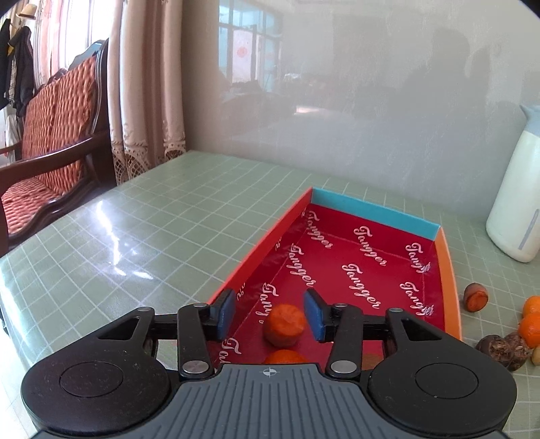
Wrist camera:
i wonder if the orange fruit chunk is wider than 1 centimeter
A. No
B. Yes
B
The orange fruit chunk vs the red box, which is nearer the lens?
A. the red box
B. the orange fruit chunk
B
